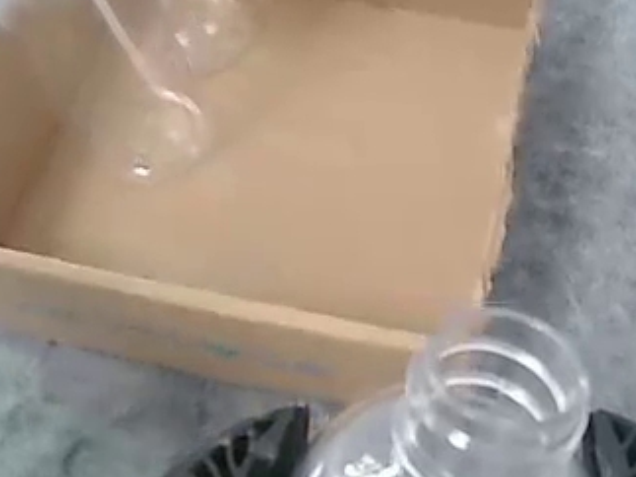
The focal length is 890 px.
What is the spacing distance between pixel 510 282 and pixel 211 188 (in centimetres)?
10.6

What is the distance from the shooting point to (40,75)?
0.306 m

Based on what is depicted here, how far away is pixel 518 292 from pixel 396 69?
9.9 cm

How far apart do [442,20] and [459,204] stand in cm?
7.6

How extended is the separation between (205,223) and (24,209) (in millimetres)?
59

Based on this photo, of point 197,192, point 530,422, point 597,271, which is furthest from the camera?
point 197,192

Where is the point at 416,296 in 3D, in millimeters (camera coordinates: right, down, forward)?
(31, 18, 275)

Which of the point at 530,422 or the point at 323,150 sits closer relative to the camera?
the point at 530,422

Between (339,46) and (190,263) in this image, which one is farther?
(339,46)

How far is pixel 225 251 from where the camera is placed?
0.293m

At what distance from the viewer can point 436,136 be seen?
306 millimetres

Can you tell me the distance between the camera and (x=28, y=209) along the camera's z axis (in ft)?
1.009

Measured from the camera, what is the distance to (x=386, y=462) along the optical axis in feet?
0.382

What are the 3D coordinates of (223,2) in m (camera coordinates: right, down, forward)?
(-0.035, -0.088, 0.342)

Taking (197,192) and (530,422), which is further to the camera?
(197,192)

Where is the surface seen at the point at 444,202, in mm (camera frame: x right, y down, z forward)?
(42, -12, 292)

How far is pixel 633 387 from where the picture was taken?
0.251m

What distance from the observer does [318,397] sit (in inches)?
10.17

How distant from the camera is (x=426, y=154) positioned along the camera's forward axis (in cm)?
30.3

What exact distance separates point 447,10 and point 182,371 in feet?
0.502

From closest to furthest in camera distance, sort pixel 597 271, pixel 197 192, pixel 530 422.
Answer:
pixel 530 422 → pixel 597 271 → pixel 197 192

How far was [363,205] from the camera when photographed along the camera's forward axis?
0.970 ft
